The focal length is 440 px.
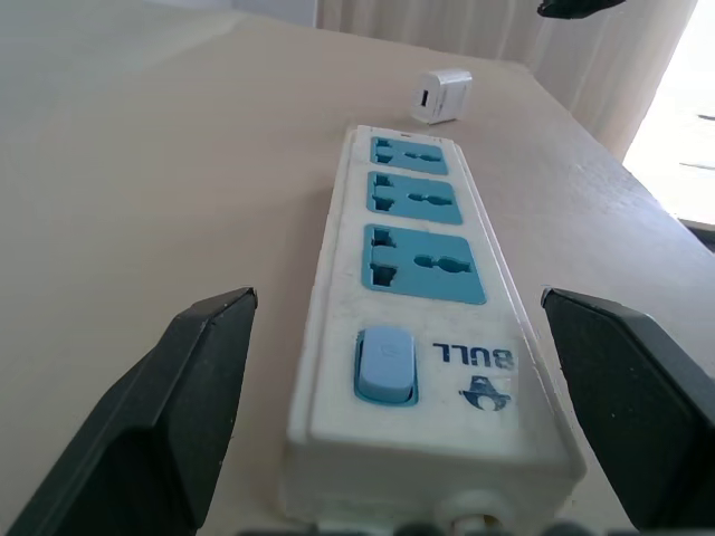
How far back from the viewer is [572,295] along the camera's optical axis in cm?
9.4

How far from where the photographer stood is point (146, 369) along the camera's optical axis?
6.5cm

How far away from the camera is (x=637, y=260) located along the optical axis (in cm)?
21.4

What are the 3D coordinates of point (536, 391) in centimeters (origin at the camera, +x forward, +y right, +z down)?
(9.0, 3.7, 2.5)

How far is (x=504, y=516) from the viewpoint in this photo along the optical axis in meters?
0.083

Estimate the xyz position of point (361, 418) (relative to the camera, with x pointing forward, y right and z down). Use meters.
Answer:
(0.080, 0.001, 0.027)

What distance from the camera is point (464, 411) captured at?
8.3 centimetres

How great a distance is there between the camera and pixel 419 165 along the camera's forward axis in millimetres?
187

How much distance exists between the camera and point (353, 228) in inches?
5.43

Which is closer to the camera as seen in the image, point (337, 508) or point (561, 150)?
point (337, 508)

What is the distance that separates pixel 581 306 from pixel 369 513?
0.060m

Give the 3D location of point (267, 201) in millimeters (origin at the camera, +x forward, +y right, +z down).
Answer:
(212, -43, -33)

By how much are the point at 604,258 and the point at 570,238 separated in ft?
0.065

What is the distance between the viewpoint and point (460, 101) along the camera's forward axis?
344 millimetres

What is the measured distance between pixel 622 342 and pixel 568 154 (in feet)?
0.961

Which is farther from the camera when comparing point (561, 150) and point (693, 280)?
point (561, 150)

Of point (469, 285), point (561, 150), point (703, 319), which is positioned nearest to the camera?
point (469, 285)

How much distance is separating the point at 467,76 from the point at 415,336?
0.296 meters

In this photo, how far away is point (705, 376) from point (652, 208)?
248mm

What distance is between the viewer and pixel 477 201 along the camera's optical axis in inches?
6.72

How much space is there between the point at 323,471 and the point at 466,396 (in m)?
0.031

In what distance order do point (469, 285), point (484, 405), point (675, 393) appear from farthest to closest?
point (469, 285) > point (484, 405) > point (675, 393)

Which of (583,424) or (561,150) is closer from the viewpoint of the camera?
(583,424)
